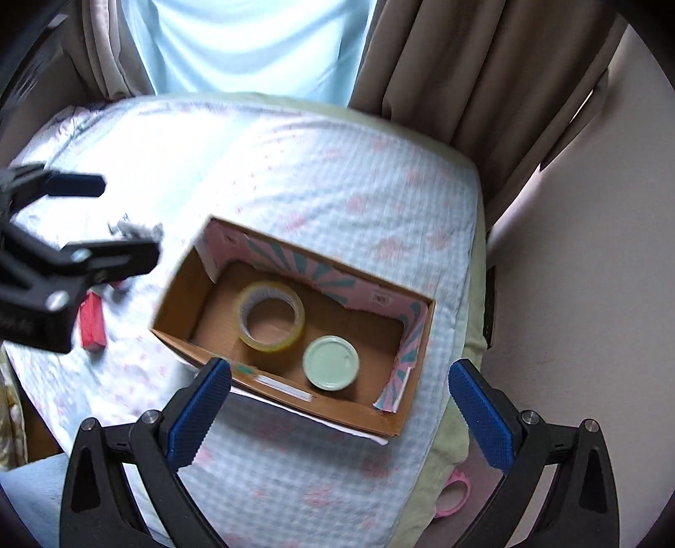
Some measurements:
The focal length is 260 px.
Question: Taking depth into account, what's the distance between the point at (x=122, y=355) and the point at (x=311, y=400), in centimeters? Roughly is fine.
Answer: 34 cm

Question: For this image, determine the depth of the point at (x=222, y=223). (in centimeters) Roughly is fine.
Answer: 31 cm

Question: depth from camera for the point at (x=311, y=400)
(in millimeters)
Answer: 269 mm

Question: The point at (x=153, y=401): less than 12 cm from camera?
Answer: no

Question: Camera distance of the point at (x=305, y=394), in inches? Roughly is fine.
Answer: 11 in

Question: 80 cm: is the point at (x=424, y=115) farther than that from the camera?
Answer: no

